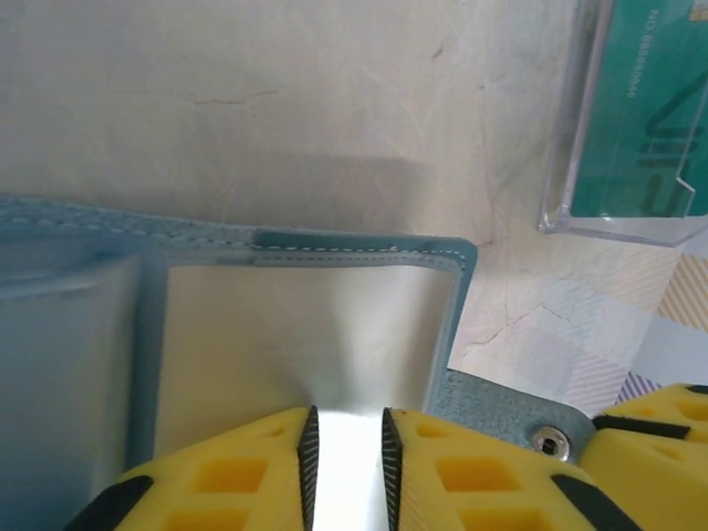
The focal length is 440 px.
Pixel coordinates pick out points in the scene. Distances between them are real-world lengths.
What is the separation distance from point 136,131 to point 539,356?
249mm

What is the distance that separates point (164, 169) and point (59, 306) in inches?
1.05

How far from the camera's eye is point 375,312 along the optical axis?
120 millimetres

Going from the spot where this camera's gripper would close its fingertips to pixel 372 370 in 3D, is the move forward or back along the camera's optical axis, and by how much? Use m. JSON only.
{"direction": "forward", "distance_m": 0.033}

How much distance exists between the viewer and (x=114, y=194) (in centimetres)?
6.8

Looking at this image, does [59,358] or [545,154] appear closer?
[59,358]

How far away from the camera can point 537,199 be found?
0.176m

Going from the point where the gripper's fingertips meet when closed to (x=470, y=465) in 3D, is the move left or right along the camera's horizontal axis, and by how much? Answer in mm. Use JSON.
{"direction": "right", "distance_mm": 19}

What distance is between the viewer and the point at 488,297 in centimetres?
17.6

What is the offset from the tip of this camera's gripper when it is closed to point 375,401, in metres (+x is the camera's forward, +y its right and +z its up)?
(0.039, 0.008, -0.006)

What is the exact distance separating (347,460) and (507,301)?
101mm

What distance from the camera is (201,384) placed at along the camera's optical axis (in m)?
0.090

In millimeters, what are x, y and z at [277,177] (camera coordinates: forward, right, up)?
(87, -14, 18)

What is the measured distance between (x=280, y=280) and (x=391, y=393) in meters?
0.061

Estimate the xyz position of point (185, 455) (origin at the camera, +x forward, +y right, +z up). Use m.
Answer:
(0.067, -0.025, -0.029)

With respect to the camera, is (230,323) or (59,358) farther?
(230,323)

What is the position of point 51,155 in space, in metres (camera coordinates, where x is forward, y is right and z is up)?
(0.060, -0.042, 0.016)

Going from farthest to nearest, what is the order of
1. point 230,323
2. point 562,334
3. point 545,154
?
point 562,334, point 545,154, point 230,323

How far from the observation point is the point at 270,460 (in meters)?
0.068

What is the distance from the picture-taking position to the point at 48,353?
0.215 ft

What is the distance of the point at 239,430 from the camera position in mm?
76

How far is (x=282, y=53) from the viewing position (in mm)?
79

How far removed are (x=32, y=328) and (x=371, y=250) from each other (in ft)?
0.233

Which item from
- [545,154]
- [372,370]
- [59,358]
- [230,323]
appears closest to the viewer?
[59,358]

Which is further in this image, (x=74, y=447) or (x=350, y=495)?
(x=350, y=495)

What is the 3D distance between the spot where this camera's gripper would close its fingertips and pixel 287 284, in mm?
34

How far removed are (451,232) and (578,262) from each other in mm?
140
